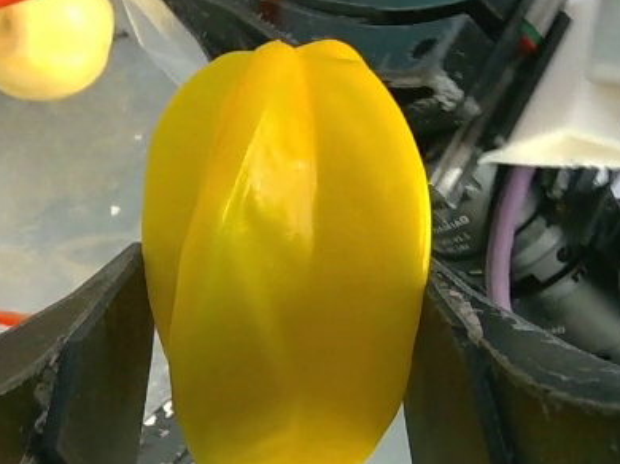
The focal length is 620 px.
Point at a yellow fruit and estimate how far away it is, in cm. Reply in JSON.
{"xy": [286, 267], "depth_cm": 11.0}
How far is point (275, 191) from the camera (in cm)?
10.9
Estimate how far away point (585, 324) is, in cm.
19.6
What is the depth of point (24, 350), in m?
0.084
